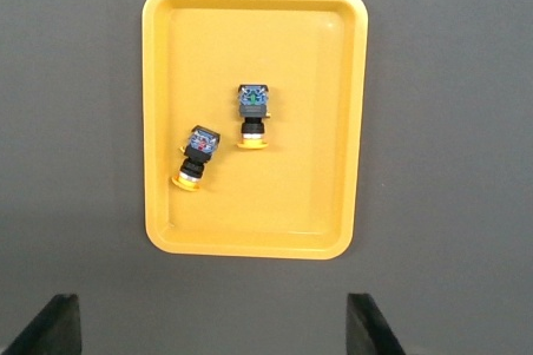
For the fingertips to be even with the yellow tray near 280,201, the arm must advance 43.2 centimetres.
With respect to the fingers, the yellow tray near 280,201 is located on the right.
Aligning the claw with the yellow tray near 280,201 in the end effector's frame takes 7.5 centimetres to the right and 5.9 centimetres down.
